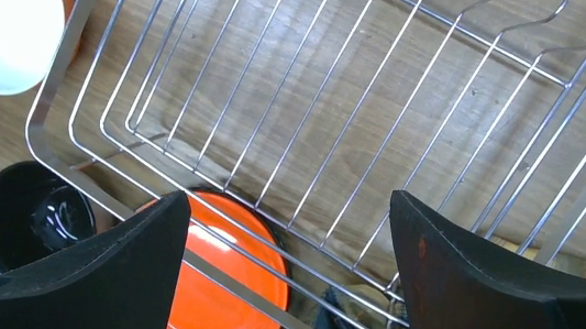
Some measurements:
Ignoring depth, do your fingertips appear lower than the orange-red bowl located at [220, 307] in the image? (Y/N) N.
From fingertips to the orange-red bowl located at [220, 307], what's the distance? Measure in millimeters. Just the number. 238
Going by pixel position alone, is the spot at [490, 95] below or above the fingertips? Above.
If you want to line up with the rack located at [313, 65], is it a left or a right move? right
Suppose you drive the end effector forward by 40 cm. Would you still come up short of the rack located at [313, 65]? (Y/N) N.
